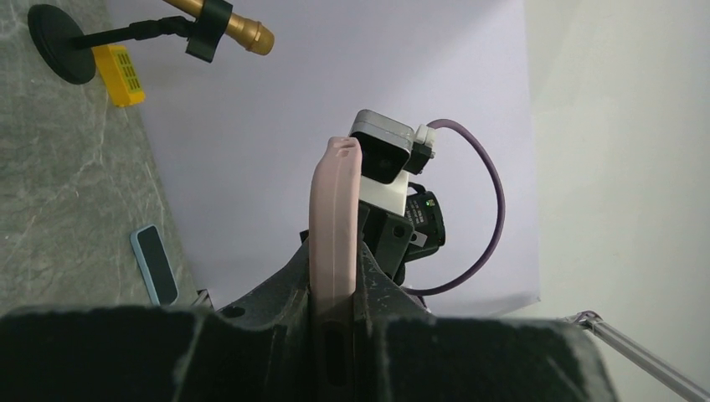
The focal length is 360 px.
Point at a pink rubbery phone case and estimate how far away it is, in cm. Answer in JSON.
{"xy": [336, 176], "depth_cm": 10.0}
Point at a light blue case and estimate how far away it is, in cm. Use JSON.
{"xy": [134, 234], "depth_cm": 60.5}
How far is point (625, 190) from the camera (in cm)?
101.6
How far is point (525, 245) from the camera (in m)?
0.98
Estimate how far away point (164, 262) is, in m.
0.67
